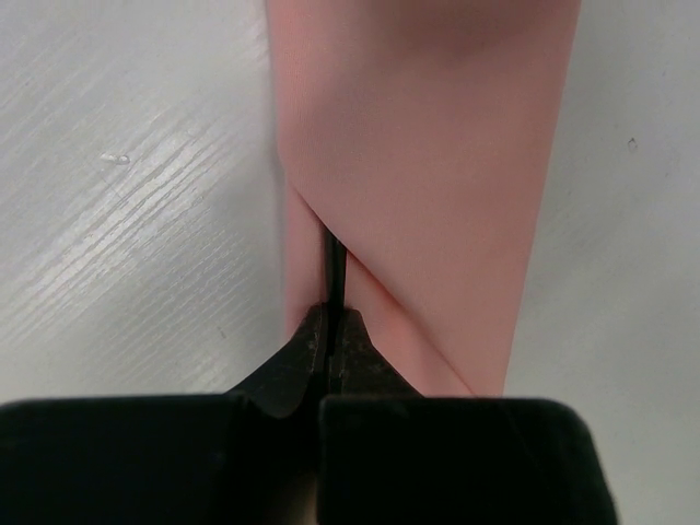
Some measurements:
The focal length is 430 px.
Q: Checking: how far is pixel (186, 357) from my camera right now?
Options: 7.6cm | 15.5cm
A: 15.5cm
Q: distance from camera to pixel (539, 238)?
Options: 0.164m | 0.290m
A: 0.164m
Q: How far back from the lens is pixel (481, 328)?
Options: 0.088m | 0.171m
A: 0.171m
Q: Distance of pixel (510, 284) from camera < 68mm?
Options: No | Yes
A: No
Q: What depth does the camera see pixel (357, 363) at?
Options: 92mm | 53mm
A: 92mm
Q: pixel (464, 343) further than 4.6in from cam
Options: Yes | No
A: Yes
